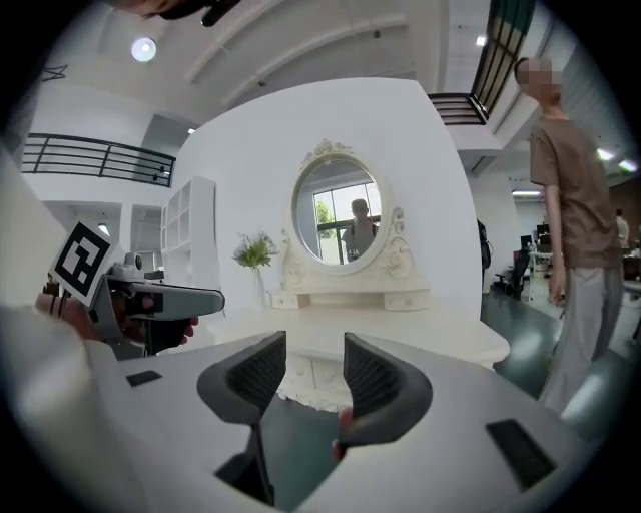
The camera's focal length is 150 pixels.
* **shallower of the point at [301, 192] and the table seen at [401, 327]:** the table seen at [401, 327]
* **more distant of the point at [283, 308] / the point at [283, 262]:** the point at [283, 262]
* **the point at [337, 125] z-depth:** 26.5 inches
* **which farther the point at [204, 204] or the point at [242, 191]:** the point at [204, 204]
